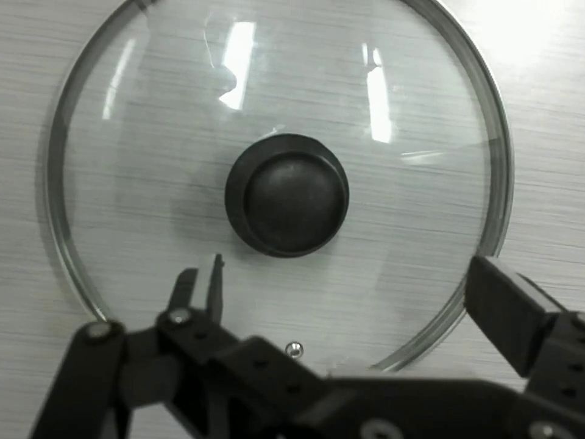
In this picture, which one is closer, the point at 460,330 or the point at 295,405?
the point at 295,405

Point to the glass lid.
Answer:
(142, 182)

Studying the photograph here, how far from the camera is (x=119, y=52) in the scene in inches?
8.91

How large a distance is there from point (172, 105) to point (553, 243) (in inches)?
9.15

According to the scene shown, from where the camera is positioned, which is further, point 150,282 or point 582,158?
point 582,158

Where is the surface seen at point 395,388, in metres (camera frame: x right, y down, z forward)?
(0.021, 0.036, 0.096)

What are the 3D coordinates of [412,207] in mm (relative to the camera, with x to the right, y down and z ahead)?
(67, -7, 260)

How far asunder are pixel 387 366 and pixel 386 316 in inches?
1.20

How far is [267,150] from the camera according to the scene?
8.09 inches

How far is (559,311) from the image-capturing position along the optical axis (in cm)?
12.8

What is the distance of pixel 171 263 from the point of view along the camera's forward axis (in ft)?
0.811

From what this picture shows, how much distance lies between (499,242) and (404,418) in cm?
20.4

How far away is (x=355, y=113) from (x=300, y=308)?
11.5 cm

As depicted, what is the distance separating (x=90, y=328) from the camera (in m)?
0.103

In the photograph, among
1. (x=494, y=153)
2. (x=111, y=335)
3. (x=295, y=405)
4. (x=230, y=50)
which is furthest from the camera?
(x=494, y=153)

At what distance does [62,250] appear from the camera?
237 mm

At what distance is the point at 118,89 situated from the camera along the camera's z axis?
0.752 ft

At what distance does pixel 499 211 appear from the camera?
263mm
